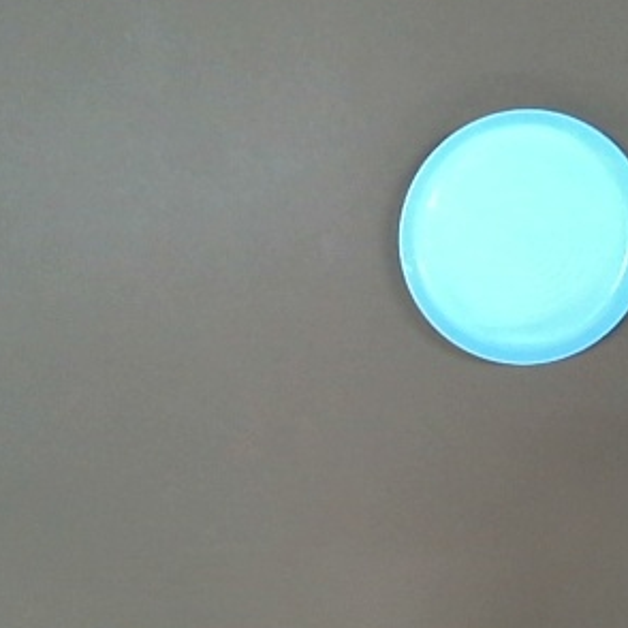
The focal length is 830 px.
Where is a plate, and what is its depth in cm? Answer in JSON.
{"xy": [524, 229], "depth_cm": 61.3}
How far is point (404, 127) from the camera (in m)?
0.611
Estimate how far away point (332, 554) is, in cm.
67.9
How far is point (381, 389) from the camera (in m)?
0.650
